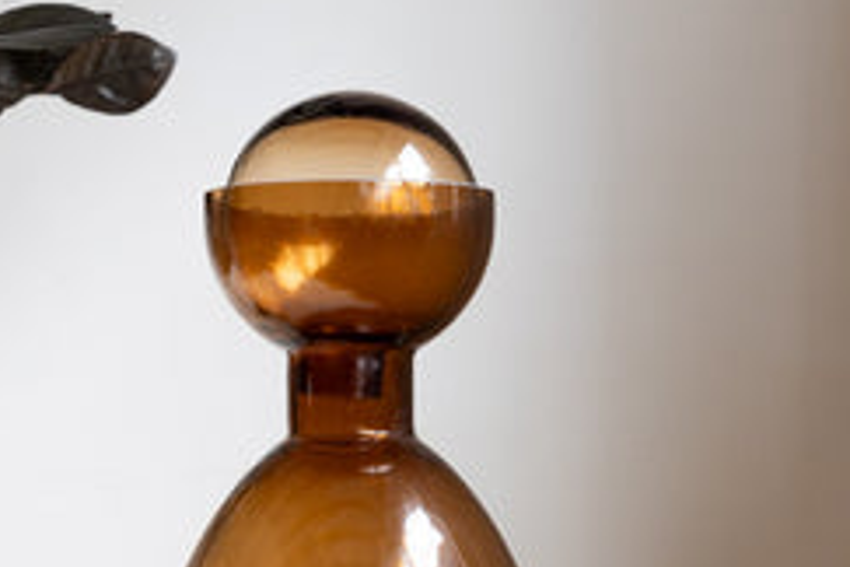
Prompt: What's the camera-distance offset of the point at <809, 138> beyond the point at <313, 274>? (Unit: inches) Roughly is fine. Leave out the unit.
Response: 18

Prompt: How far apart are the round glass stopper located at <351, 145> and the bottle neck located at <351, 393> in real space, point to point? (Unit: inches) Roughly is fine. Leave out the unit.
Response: 4

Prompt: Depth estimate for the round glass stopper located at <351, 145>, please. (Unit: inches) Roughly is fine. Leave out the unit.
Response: 42

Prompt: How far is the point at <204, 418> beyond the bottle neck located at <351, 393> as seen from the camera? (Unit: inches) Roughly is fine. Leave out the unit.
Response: 17

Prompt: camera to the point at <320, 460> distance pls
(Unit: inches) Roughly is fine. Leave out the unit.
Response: 42

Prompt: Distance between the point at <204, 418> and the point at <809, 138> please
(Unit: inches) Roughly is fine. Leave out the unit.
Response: 14

